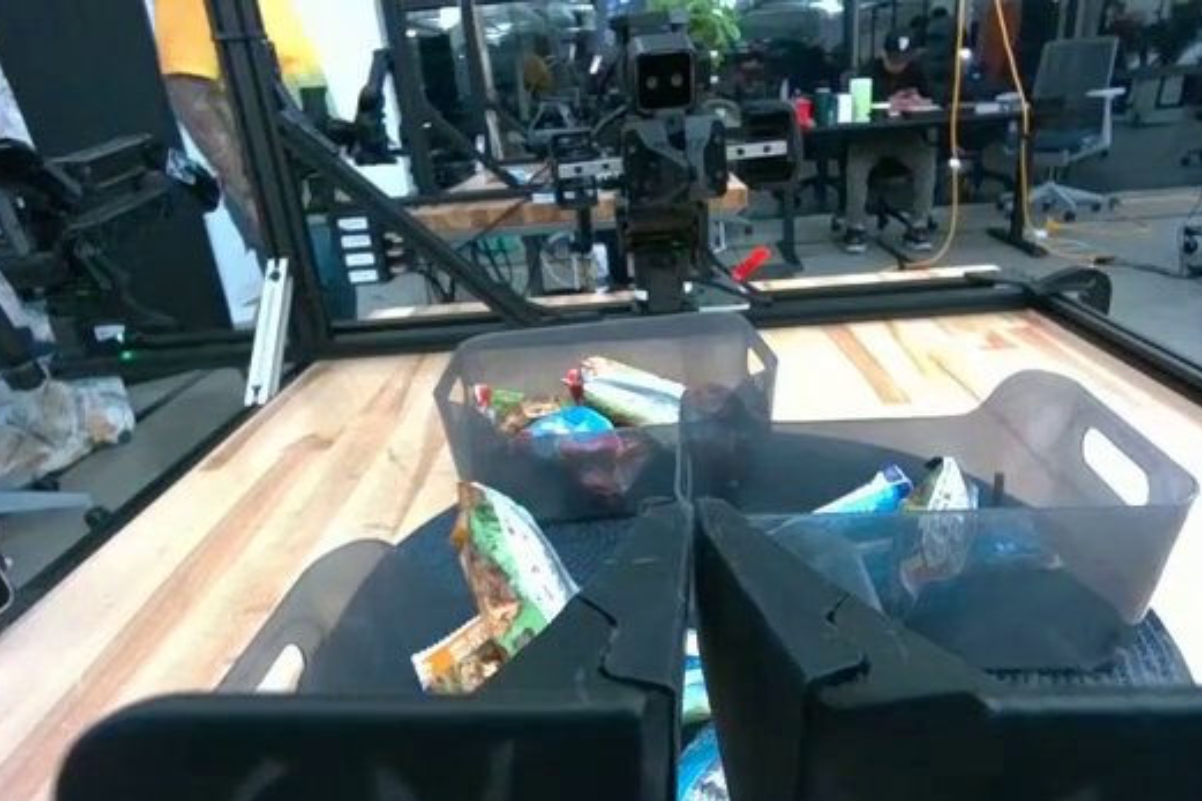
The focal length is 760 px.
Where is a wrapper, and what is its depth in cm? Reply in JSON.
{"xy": [524, 589], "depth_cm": 26.5}
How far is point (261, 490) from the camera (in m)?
0.512
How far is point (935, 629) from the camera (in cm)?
28.3
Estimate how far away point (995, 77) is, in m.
4.553
